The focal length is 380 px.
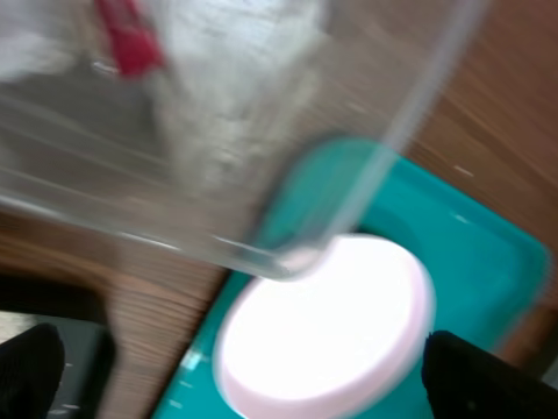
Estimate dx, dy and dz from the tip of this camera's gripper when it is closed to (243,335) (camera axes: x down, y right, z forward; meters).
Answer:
(0.063, -0.018, 0.194)

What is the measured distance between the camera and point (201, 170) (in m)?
0.192

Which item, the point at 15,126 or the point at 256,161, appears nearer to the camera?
the point at 15,126

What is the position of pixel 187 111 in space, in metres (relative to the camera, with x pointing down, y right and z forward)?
(-0.051, -0.047, 0.192)

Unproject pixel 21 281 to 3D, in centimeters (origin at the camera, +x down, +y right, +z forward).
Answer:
(4.4, -15.9, 21.8)

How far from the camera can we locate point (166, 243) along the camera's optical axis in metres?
0.246

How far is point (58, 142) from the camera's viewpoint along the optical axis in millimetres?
198

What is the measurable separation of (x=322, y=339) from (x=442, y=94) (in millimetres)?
215

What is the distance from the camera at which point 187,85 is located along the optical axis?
0.190 m

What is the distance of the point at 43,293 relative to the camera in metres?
0.215

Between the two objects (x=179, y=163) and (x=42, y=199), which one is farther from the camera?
(x=42, y=199)

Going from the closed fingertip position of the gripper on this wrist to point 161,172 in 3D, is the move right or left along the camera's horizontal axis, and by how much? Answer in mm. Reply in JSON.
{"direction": "left", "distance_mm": 62}

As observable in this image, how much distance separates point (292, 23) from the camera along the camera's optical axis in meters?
0.200

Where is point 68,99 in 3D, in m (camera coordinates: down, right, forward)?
(-0.058, -0.112, 0.190)

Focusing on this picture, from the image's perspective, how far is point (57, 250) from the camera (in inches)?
8.64

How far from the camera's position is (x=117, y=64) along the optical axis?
0.466 ft

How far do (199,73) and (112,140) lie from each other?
6.4 cm

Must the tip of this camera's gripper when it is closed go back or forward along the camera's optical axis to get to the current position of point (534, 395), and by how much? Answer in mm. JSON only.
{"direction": "back", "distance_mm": 28}

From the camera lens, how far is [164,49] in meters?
0.176

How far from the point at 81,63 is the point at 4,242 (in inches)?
4.47

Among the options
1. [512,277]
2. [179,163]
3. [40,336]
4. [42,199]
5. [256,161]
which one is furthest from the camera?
[512,277]

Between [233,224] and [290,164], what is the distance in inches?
2.20

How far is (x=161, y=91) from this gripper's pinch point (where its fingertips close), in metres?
0.143

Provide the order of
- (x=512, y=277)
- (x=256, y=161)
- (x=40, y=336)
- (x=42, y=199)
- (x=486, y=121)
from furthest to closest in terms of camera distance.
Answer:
(x=512, y=277) → (x=486, y=121) → (x=256, y=161) → (x=42, y=199) → (x=40, y=336)

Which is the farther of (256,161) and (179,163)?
(256,161)

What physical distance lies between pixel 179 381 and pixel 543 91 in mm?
372

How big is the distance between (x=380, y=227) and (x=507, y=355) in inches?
11.21
